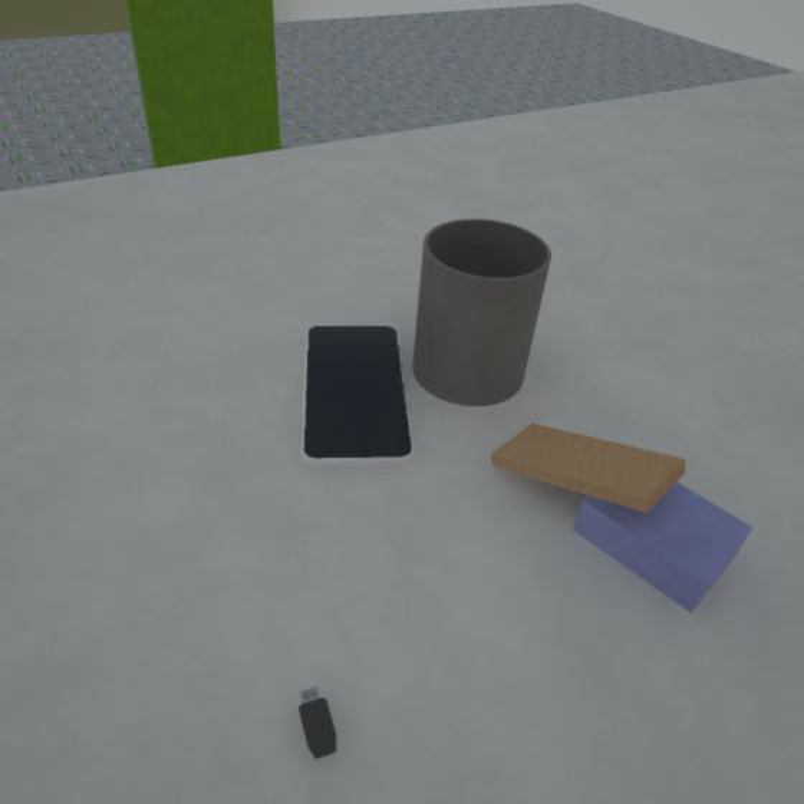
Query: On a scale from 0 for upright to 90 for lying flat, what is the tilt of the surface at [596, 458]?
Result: 68°
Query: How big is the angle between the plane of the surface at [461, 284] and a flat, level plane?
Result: 90°
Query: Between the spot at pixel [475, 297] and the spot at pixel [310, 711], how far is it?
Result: 259 mm
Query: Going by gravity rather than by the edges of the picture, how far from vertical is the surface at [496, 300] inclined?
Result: 0°
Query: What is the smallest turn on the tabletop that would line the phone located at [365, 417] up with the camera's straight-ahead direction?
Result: 8°
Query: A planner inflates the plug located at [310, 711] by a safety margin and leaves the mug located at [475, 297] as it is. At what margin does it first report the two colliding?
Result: 232 mm
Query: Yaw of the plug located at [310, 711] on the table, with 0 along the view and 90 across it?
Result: 23°
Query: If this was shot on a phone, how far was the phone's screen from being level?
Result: 50°
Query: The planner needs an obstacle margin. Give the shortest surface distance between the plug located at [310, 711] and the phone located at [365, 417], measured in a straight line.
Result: 147 mm
